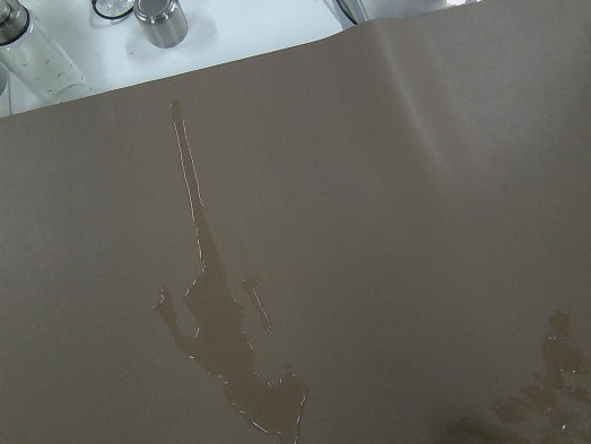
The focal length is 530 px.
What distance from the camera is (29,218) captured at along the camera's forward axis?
50.8cm

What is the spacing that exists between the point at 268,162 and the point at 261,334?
163mm

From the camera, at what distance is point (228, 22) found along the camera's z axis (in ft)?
2.25

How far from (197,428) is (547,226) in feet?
1.14

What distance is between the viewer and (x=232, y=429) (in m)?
0.43

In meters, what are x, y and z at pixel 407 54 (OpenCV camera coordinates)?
(0.113, -0.169, 0.528)

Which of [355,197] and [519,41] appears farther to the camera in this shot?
[519,41]

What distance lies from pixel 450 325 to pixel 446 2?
1.289 ft

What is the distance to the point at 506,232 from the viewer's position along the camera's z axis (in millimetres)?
466

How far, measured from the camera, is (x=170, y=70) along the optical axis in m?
0.67

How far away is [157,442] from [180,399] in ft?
0.12

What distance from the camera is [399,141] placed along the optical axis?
501 millimetres

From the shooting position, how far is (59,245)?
0.50 m

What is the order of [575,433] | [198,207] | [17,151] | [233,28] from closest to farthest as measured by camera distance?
[575,433]
[198,207]
[17,151]
[233,28]

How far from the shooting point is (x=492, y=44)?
52.4 cm

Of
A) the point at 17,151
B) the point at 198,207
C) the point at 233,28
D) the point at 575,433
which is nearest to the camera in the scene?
the point at 575,433

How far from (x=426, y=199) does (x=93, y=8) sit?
0.53 meters

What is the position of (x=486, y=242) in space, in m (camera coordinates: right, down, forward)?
(0.168, 0.018, 0.465)

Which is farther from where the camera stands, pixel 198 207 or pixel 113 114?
pixel 113 114

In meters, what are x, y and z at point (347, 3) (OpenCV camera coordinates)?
(0.066, -0.275, 0.659)

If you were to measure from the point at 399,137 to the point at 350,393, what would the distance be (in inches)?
9.39

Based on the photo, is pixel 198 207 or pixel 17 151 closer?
pixel 198 207

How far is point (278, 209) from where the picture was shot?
19.29 inches
